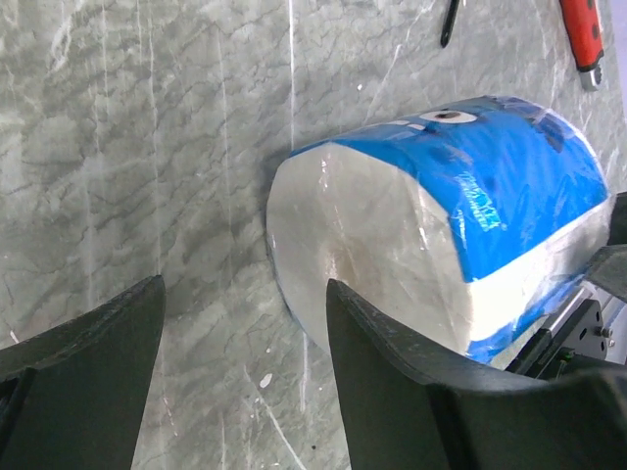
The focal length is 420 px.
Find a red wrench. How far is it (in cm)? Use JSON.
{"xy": [575, 20], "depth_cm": 37.3}
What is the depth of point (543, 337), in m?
0.376
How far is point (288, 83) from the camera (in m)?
0.218
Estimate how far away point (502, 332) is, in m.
0.138
